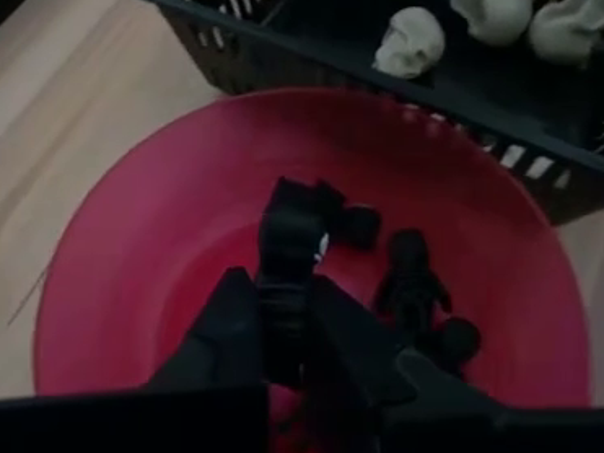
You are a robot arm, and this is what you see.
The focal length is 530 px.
What's the 3D distance the surface at (0, 228) to the surface at (508, 20) in cm? Reply in plain English.
Answer: Close to 19.0 centimetres.
Can you tell how far the surface at (508, 20) is from the camera in cm? Reply in plain English.
Answer: Estimated at 19.1 centimetres.
Along the viewing direction, how far away is the pink bowl near (131, 255) in cm? Reply in plain English.
Answer: I'd estimate 13.5 centimetres.
What's the additional depth of the surface at (51, 72) compared with the surface at (546, 307) in cm? Reply in plain English.
Answer: That's about 7.5 centimetres.
Does the surface at (0, 228) or the surface at (445, 188) sit farther from the camera? Reply in plain English.
Answer: The farther one is the surface at (0, 228).
